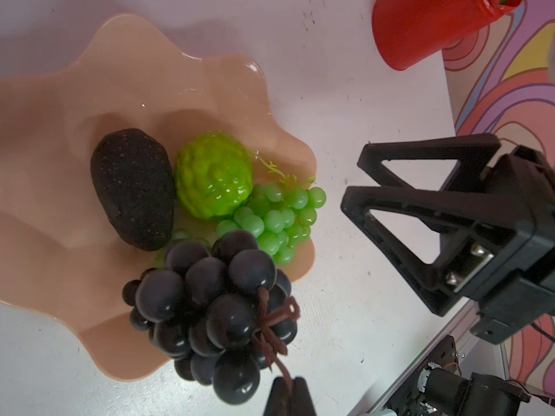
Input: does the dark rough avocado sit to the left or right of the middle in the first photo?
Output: Left
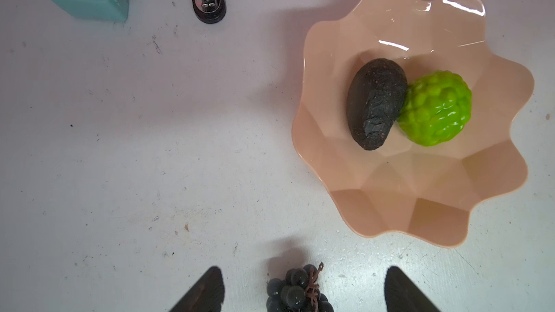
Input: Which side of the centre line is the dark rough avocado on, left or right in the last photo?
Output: Right
